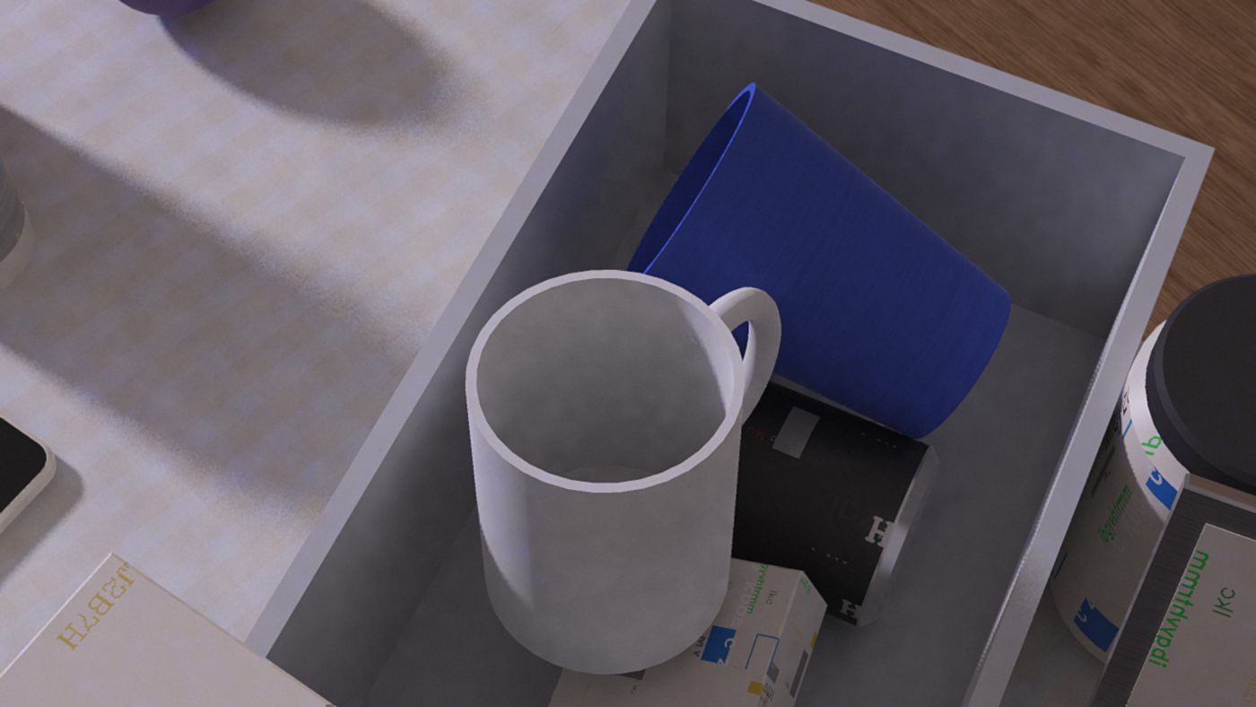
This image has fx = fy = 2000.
distance camera the spot at column 876, row 204
Give it in centimeters. Answer: The spot at column 876, row 204 sits about 64.4cm away.
distance camera the spot at column 1172, row 292
Give it in centimeters. Answer: The spot at column 1172, row 292 sits about 188.6cm away.
distance camera the cup seen at column 827, row 268
Give it in centimeters. Answer: The cup seen at column 827, row 268 sits about 63.0cm away.
distance camera the mug seen at column 606, row 419
Give it in centimeters. Answer: The mug seen at column 606, row 419 sits about 63.7cm away.
distance camera the spot at column 1142, row 136
Give it in centimeters. Answer: The spot at column 1142, row 136 sits about 65.9cm away.
